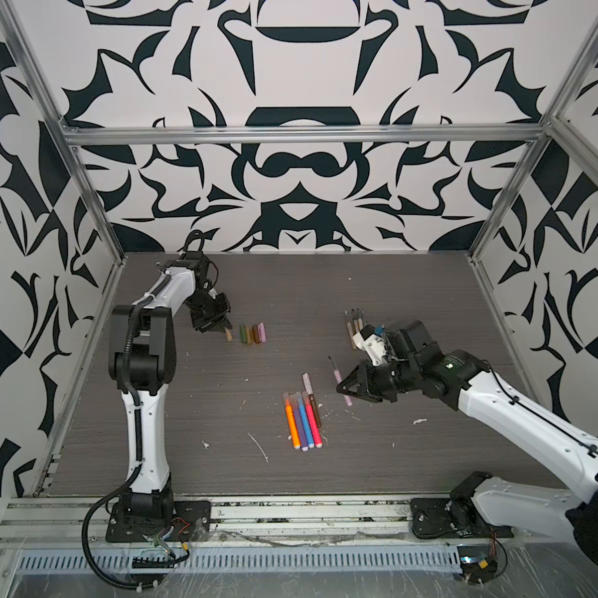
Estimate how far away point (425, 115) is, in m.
0.935
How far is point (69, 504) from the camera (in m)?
0.784
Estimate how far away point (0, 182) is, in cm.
77.0
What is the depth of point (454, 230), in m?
1.217
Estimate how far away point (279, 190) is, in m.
1.097
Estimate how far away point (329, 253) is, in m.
1.269
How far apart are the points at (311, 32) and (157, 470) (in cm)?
90.9
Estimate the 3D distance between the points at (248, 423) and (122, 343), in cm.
41.3
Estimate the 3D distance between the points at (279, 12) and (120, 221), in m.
0.727
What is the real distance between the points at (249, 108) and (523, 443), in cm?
86.4
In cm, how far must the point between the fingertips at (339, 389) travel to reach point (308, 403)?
15.2
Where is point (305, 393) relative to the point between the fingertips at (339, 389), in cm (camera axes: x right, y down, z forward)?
-6.2, 4.6, 14.5
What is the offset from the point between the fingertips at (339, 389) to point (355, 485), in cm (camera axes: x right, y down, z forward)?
3.6, 20.6, 2.1
